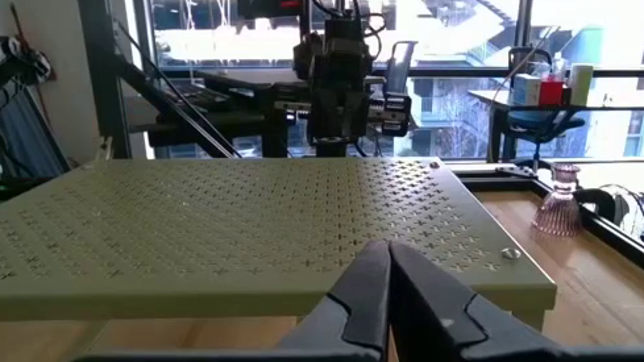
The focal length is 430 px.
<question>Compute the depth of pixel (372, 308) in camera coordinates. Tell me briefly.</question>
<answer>Approximately 6.9 cm.</answer>
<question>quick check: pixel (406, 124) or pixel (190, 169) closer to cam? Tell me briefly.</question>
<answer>Pixel (190, 169), I think.</answer>
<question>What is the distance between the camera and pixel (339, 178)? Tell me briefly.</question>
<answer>33.3 cm from the camera.</answer>
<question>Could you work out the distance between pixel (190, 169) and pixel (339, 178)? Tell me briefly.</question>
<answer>12.5 cm</answer>
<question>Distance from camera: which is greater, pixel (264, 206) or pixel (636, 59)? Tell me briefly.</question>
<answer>Probably pixel (636, 59).</answer>
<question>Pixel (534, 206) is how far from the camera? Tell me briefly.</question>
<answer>I'd say 68.1 cm.</answer>
